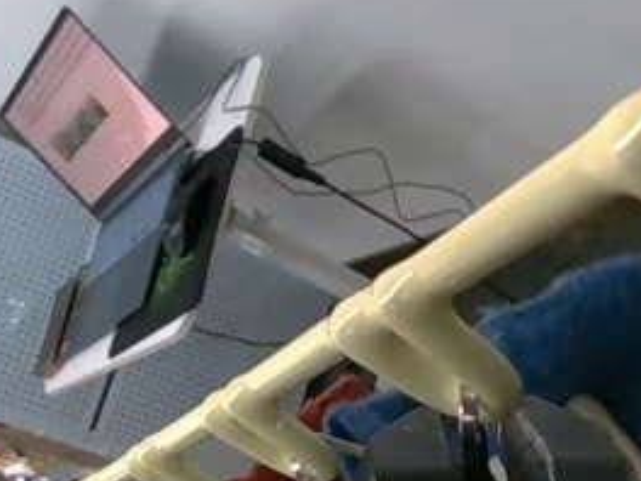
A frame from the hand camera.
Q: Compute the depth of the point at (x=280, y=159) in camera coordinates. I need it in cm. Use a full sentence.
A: Measured from the camera, the point at (x=280, y=159) is 109.7 centimeters away.
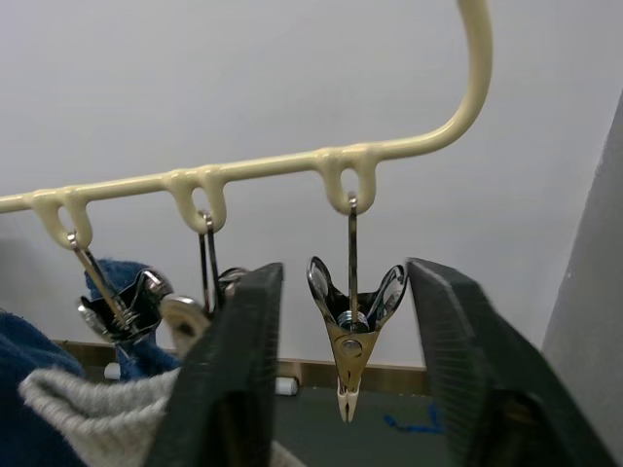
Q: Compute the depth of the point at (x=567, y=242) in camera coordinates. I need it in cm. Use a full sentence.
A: Measured from the camera, the point at (x=567, y=242) is 77.5 centimeters away.
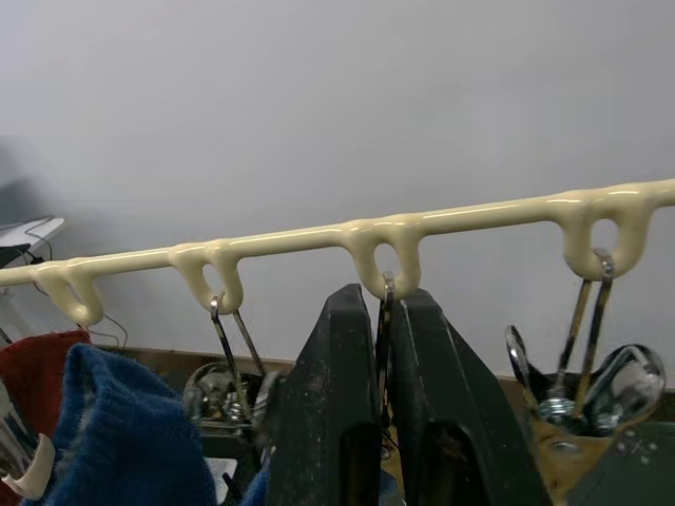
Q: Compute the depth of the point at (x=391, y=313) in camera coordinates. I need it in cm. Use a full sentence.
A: Measured from the camera, the point at (x=391, y=313) is 8.8 centimeters away.
